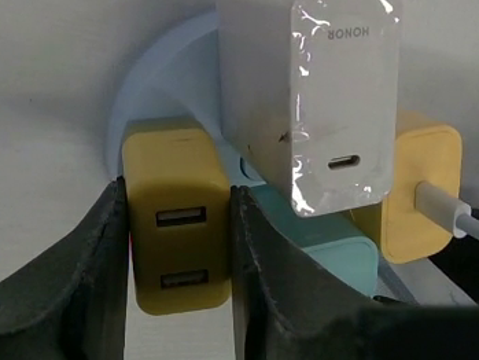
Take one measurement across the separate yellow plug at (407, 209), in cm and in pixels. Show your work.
True span ~ 4.2 cm
Edges: (385, 255), (448, 126)
Apparent span = sqrt((448 - 385)**2 + (255 - 126)**2) = 144 px
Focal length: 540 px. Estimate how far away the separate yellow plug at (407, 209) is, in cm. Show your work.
Depth = focal length * true span / apparent span = 540 * 4.2 / 144 = 15.8 cm
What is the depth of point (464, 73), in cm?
26.1
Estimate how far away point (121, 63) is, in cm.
19.8
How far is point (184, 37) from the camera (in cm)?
19.2
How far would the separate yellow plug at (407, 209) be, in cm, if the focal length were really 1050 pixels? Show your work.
Depth = focal length * true span / apparent span = 1050 * 4.2 / 144 = 30.6 cm
